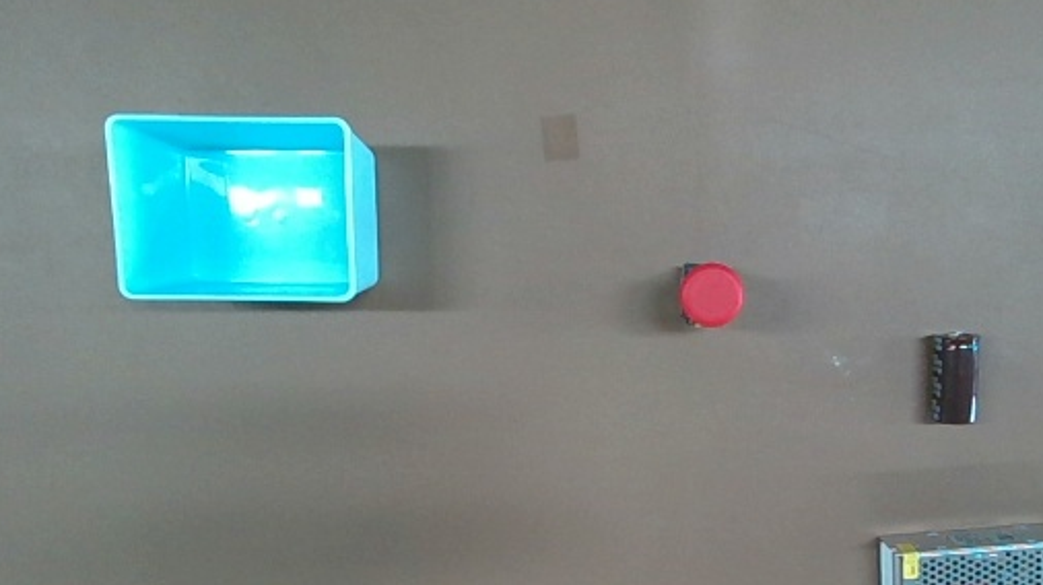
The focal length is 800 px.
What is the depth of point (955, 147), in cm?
54.2
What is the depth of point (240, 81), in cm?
53.0
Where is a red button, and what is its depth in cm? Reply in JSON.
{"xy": [712, 285], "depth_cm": 47.9}
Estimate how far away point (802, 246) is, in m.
0.55
